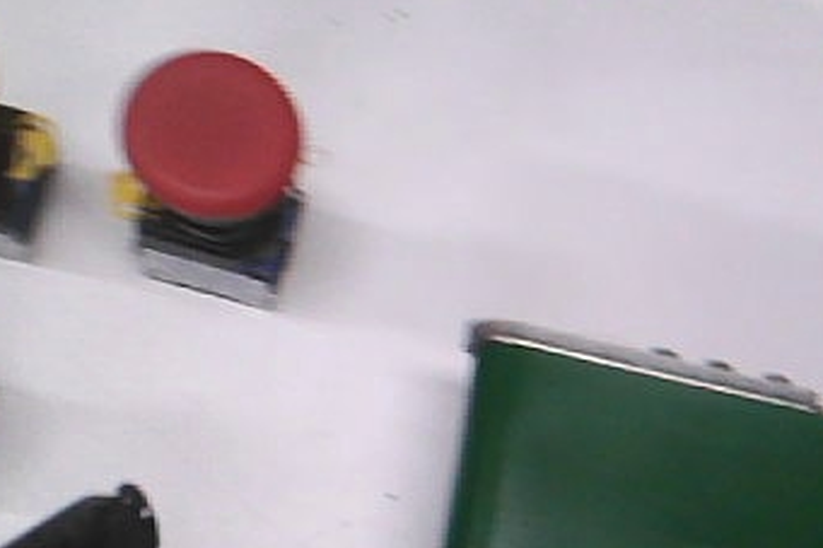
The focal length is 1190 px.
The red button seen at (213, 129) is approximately 1.4 inches in width.
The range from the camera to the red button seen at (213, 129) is 10.1 inches.
